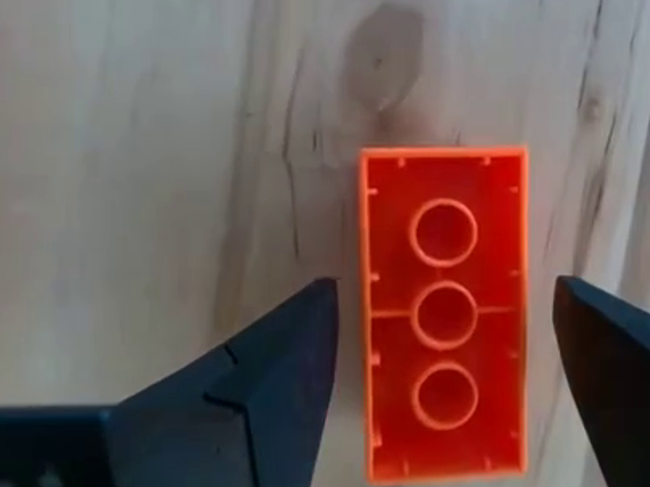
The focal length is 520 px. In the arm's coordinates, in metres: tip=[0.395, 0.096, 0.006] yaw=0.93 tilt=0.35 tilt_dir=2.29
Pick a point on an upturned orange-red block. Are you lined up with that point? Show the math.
Upturned orange-red block: pixel (444, 311)
Going straight down, the gripper lands at: (452, 299)
Error right in the image ≈ -0.003 m
Error up in the image ≈ -0.001 m
Image right, in the arm's axes = (cos(yaw), sin(yaw)) = (cos(0.93), sin(0.93)) = (0.598, 0.802)
Image up, in the arm's axes = (-sin(yaw), cos(yaw)) = (-0.802, 0.598)
Move = error right × image right + error up × image up = -0.003 × (0.598, 0.802) + (-0.001) × (-0.802, 0.598) = (-0.001, -0.003) m
Goal = tip + move = (0.395, 0.096) + (-0.001, -0.003) = (0.394, 0.093) m
Length of the move = √((-0.001)² + (-0.003)²) = 0.003 m
Lined up (within 0.02 m)? 0.003 < 0.02, so yes
